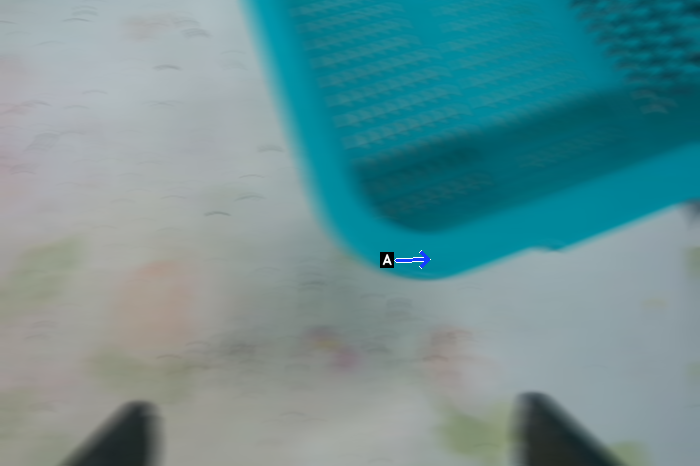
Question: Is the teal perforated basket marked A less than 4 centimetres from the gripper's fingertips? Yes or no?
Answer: no

